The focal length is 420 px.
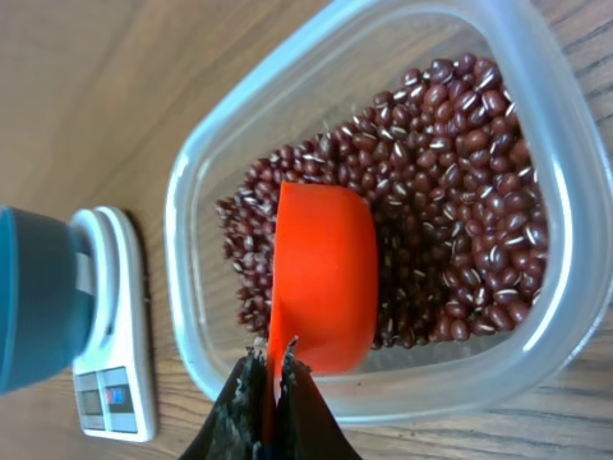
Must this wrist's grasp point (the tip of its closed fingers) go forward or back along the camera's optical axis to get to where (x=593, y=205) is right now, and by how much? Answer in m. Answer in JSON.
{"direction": "back", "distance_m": 0.017}

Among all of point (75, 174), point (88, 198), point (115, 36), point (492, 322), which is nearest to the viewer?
point (492, 322)

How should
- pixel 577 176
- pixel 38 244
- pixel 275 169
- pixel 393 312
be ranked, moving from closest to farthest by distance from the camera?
pixel 577 176 < pixel 393 312 < pixel 275 169 < pixel 38 244

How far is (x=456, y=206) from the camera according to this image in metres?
0.143

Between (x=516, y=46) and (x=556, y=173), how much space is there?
2.8 centimetres

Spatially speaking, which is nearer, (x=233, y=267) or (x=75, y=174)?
(x=233, y=267)

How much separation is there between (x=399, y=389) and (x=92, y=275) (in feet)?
1.067

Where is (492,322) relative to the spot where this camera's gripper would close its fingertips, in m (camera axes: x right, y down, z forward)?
(0.060, -0.007, 0.030)

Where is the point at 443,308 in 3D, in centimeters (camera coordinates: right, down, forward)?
(4.5, 2.6, 14.0)

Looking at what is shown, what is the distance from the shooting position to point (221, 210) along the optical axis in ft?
0.644

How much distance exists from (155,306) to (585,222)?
33.9cm

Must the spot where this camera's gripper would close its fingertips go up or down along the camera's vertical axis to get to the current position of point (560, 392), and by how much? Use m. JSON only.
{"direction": "down", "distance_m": 0.020}

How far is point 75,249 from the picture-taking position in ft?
1.151

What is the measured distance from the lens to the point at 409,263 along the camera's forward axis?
151mm

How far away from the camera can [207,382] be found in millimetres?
158

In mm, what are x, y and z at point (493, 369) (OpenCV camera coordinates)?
(39, 29, 89)

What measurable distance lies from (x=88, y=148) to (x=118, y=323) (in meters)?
0.285

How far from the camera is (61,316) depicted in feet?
1.065

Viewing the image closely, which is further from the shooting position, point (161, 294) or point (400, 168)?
point (161, 294)

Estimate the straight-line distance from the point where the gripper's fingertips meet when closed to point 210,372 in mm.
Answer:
77

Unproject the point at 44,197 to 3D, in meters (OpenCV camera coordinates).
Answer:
(-0.455, -0.056, 0.687)

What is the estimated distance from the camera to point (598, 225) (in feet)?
0.256

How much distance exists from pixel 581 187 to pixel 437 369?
5.1 centimetres

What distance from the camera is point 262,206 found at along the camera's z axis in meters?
0.186

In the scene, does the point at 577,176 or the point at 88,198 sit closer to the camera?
the point at 577,176

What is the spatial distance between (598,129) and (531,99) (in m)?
0.076

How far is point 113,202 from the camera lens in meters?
0.447
